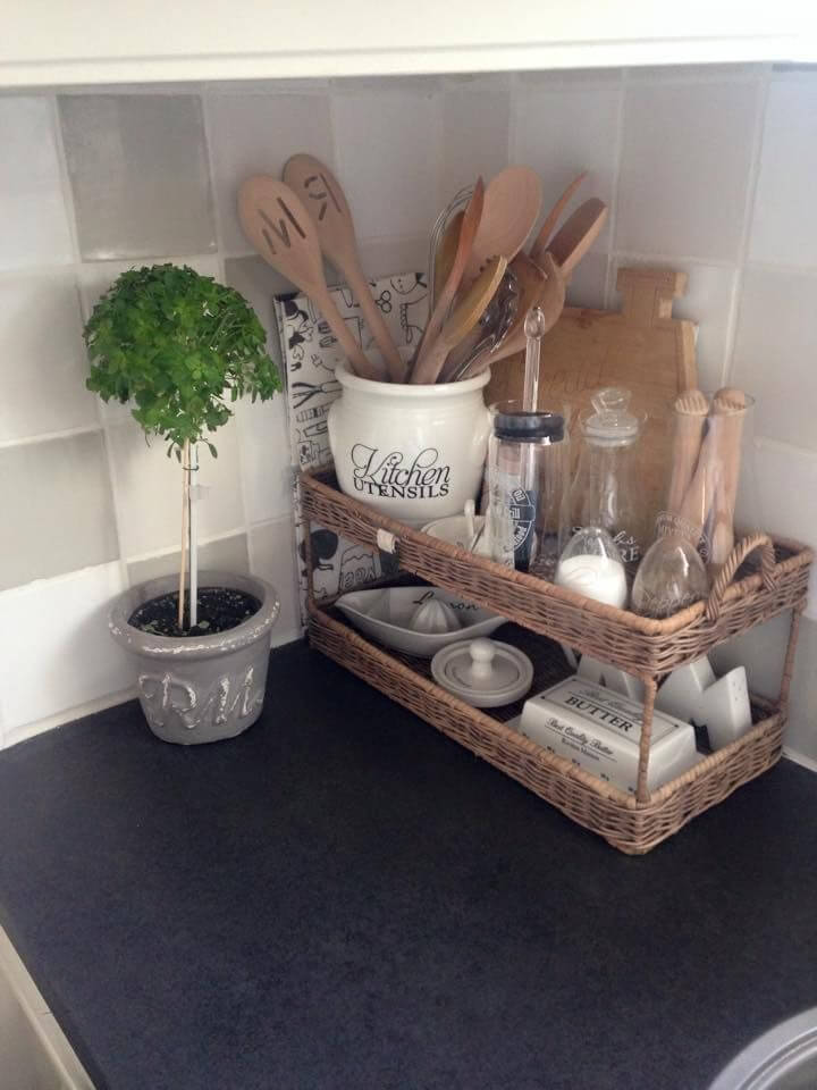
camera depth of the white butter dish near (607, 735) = 1144 mm
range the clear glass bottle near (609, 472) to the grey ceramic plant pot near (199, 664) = 353 mm
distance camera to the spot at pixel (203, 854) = 1138 mm
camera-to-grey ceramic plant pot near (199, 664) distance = 1205 mm
